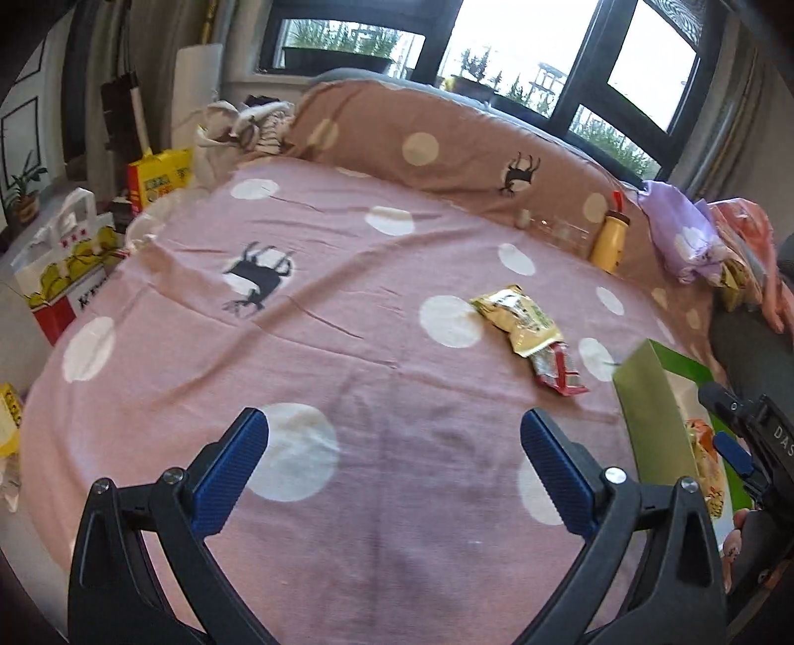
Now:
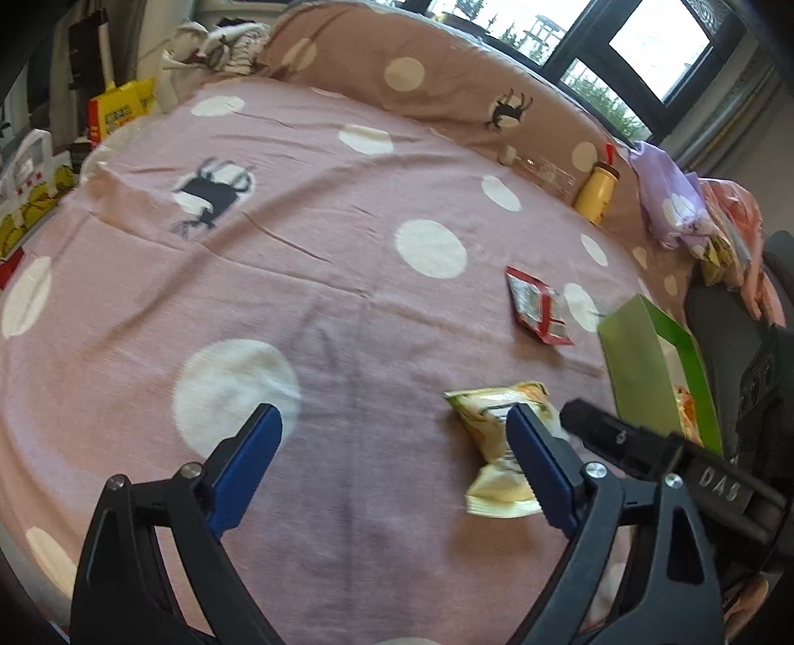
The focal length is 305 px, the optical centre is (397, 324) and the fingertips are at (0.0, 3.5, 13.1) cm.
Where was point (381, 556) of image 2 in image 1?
[404, 580]
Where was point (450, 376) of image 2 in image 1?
[468, 433]
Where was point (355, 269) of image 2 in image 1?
[384, 344]
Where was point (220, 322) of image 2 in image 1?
[271, 388]
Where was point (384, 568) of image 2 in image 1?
[405, 590]
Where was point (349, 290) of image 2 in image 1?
[379, 362]
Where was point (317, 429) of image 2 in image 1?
[353, 476]
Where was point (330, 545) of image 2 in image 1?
[360, 568]
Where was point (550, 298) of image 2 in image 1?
[563, 354]
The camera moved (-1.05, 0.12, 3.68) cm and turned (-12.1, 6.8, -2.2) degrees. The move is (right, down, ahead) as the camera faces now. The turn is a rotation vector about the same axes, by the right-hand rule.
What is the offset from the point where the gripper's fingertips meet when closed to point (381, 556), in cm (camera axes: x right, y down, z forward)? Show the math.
In image 1: (404, 580)
Lens distortion: too large to triangulate
Depth ≈ 12.0 cm
Right of the camera ≈ -0.8 cm
Down from the camera ≈ 11.6 cm
Offset = (right, down, depth) - fingertips = (-0.8, 11.6, 12.0) - (0.0, 3.5, 13.1) = (-0.8, 8.1, -1.1) cm
Between the fingers? no
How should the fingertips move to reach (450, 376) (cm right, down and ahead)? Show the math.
In image 1: (468, 433)
Lens distortion: too large to triangulate
Depth ≈ 19.8 cm
Right of the camera = (x - centre x) · depth / focal length = (450 - 397) · 19.8 / 305 = 3.4 cm
Down from the camera = (y - centre y) · depth / focal length = (376 - 324) · 19.8 / 305 = 3.4 cm
Offset = (right, down, depth) - fingertips = (3.4, 3.4, 19.8) - (0.0, 3.5, 13.1) = (3.4, -0.1, 6.7) cm
Between the fingers? no
